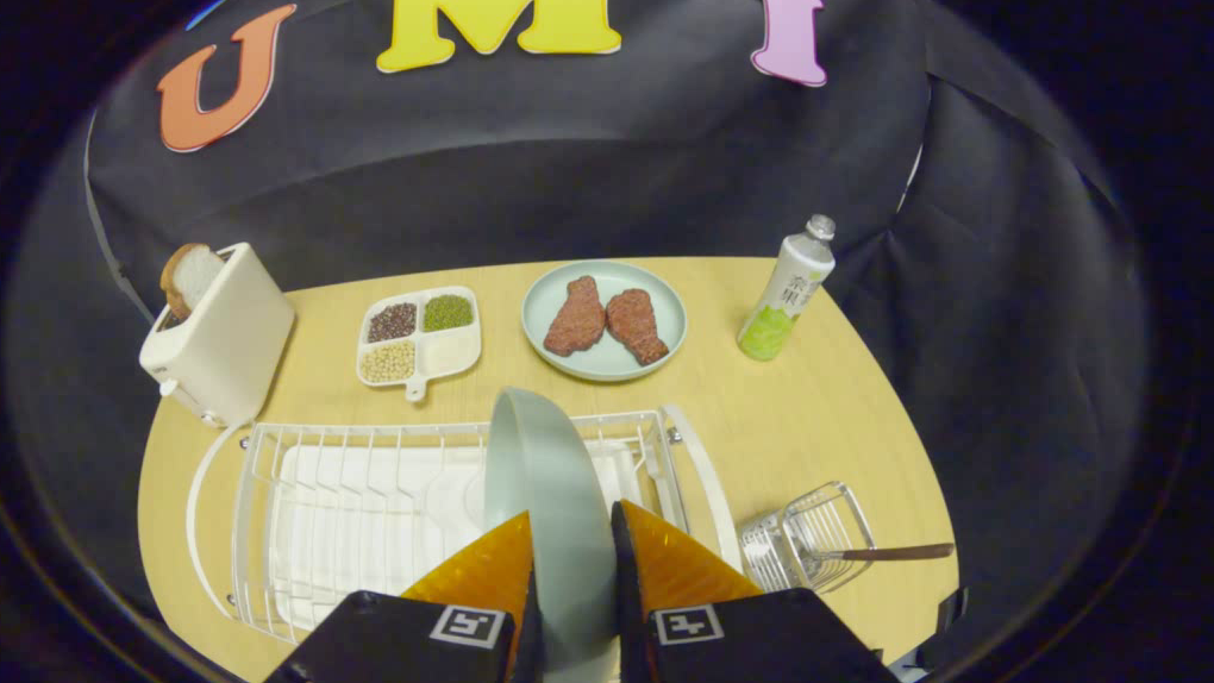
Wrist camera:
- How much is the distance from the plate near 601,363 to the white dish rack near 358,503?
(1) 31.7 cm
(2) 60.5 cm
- (1)
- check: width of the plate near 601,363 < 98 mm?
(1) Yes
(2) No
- (2)
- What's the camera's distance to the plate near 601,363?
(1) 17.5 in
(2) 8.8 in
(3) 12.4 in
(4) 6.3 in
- (1)
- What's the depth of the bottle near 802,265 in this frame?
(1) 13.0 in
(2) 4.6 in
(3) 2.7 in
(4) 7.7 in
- (1)
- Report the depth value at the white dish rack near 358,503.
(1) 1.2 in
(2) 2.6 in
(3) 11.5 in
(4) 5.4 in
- (3)
